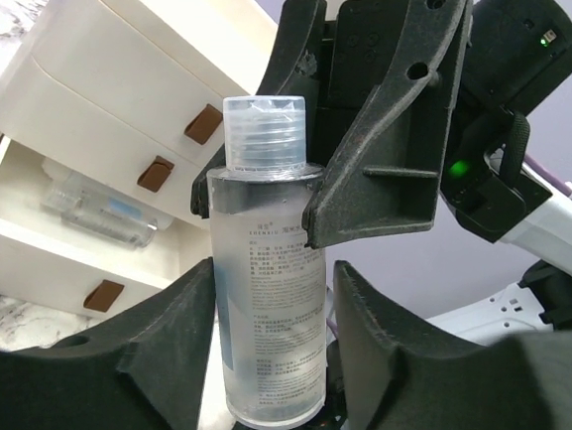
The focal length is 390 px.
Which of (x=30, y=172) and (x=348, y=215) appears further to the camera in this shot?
(x=30, y=172)

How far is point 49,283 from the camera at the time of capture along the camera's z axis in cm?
33.7

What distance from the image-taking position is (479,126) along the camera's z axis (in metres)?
0.24

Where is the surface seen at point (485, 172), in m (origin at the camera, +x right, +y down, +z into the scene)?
(0.131, -0.028, 0.253)

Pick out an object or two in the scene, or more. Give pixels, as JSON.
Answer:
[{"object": "clear bottle", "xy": [271, 305]}]

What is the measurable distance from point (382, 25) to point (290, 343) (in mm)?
144

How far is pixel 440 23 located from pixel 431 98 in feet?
0.09

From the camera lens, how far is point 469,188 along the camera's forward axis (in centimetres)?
25.8

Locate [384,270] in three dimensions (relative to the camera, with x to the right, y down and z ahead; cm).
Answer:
(19.7, 11.2, 77.6)

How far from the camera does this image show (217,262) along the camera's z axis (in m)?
0.13

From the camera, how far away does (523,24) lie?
0.21m

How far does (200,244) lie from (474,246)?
49.8cm

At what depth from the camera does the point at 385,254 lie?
0.77m

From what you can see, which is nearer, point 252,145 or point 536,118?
point 252,145

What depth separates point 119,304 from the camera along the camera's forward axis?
0.38 m

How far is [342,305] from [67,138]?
0.33 metres

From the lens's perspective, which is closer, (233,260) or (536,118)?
(233,260)

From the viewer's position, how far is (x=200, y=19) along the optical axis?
0.40m
